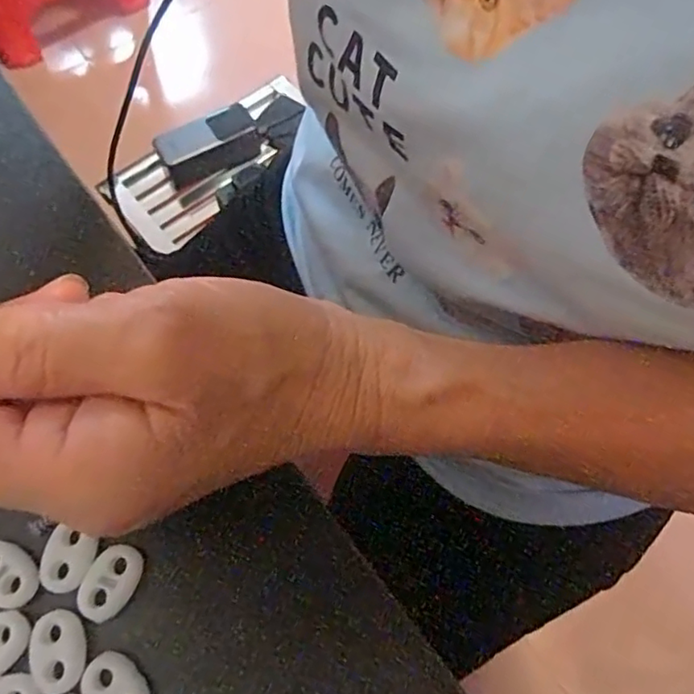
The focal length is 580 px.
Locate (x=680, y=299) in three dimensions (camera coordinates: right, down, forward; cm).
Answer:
(8.6, -1.2, 15.1)

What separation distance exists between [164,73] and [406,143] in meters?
1.524

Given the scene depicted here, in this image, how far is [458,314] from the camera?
0.881 feet

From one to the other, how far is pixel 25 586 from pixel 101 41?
151.5 centimetres

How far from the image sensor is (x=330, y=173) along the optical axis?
0.306 meters

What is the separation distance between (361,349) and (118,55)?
1.534 metres

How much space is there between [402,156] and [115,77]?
4.778ft

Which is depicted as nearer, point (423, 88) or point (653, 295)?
point (653, 295)

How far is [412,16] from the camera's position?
177mm

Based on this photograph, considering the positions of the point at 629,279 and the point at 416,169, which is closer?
the point at 629,279

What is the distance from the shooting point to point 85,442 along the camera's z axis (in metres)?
0.130

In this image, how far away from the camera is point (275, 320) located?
0.487 ft

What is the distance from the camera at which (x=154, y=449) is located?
13.1cm

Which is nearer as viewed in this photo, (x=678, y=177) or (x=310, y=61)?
(x=678, y=177)

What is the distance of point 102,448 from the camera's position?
130mm

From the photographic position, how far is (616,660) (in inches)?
39.56

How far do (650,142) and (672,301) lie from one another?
42mm

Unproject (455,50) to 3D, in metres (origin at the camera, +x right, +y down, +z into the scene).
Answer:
(0.032, -0.087, 0.170)

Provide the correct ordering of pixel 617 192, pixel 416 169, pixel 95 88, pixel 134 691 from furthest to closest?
1. pixel 95 88
2. pixel 416 169
3. pixel 134 691
4. pixel 617 192

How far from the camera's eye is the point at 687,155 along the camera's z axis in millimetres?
133

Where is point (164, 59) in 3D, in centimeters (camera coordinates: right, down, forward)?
(-46.8, -74.0, 149.0)

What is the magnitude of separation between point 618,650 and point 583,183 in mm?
1108

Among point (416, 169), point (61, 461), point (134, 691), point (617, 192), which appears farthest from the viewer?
point (416, 169)
